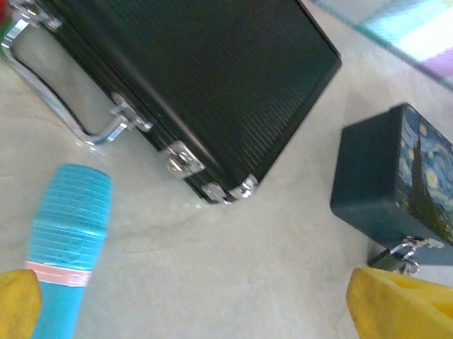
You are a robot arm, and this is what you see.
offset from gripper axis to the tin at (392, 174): right by 19.7 centimetres, down by 6.8 centimetres
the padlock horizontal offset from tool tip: right by 23.4 centimetres
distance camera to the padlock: 35.0 centimetres
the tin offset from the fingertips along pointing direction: 20.2 centimetres
